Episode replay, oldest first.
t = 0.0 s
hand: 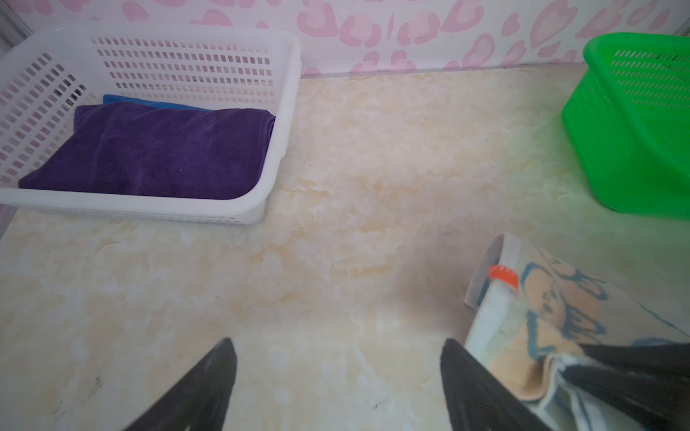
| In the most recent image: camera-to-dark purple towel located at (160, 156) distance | 30.5 centimeters |
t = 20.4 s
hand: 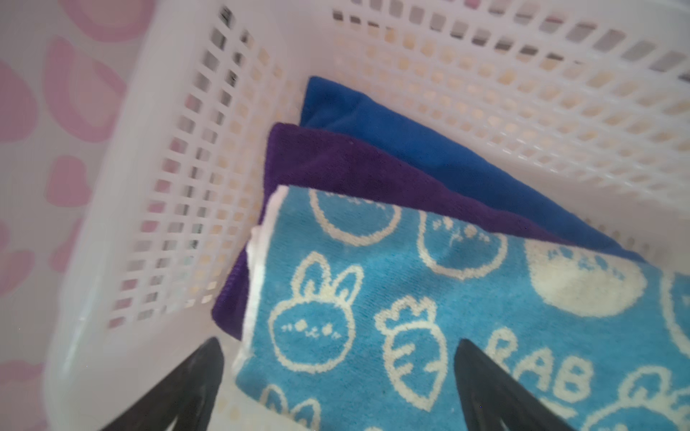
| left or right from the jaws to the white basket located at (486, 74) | Right |
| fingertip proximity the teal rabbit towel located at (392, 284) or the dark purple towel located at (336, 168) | The teal rabbit towel |
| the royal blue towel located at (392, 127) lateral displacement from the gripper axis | 3.9 centimeters right |
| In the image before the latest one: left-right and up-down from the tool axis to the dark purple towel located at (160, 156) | 21.8 centimeters left, then 1.3 centimeters up |
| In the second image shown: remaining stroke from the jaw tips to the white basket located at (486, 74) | 8.5 centimeters |
